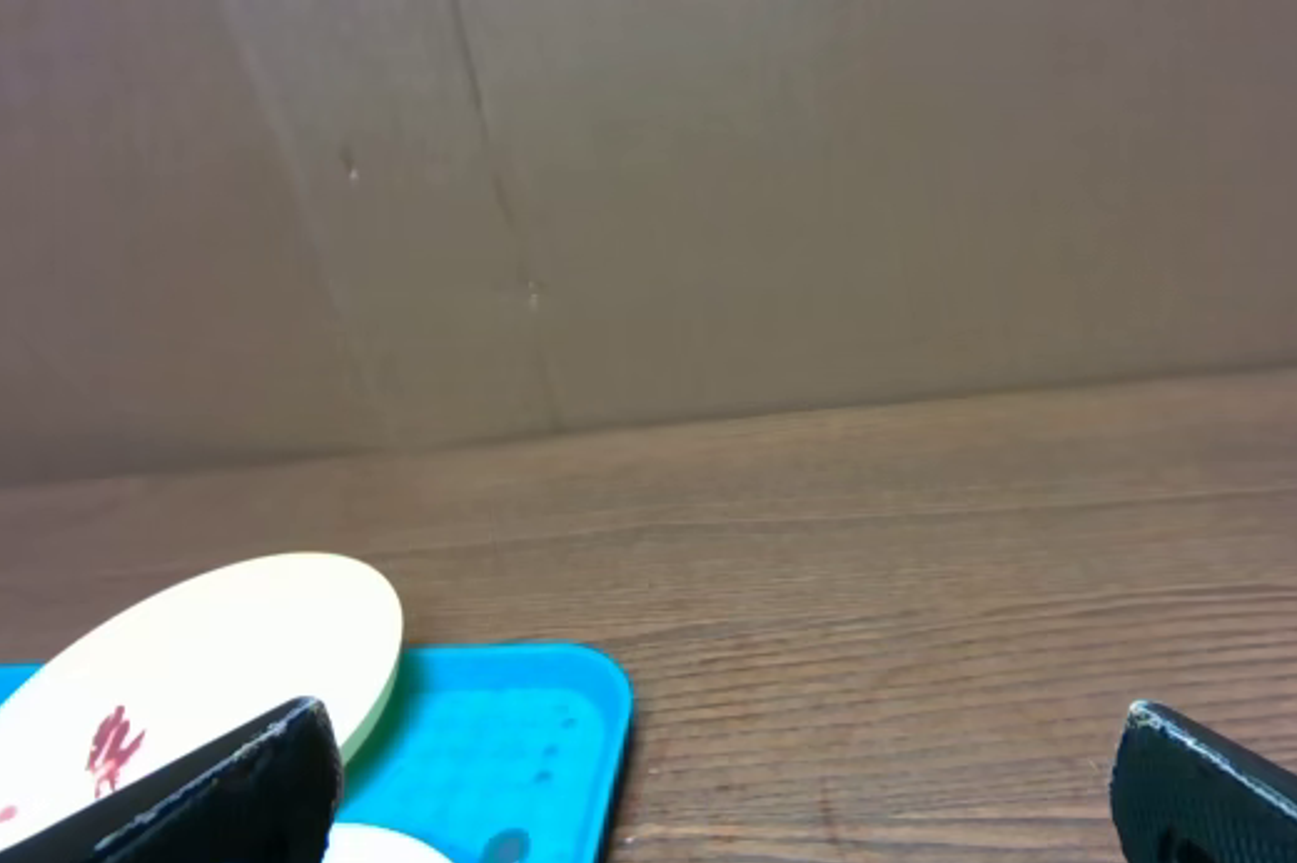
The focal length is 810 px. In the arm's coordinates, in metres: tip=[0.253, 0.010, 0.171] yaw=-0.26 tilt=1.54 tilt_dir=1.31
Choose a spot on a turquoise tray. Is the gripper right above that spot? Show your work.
Turquoise tray: at (482, 774)
Spot straight below the gripper: below the picture
Error right in the picture ≈ -0.125 m
Error up in the picture ≈ 0.169 m
Picture right, in the arm's axes = (cos(yaw), sin(yaw)) = (cos(-0.26), sin(-0.26)) = (0.966, -0.257)
Picture up, in the arm's axes = (-sin(yaw), cos(yaw)) = (0.257, 0.966)
Move = error right × picture right + error up × picture up = -0.125 × (0.966, -0.257) + 0.169 × (0.257, 0.966) = (-0.077, 0.195) m
Target = tip + move = (0.253, 0.010) + (-0.077, 0.195) = (0.176, 0.205) m
Distance to move = √((-0.077)² + 0.195²) = 0.210 m
Lined up (within 0.02 m)? 0.210 ≥ 0.02, so no
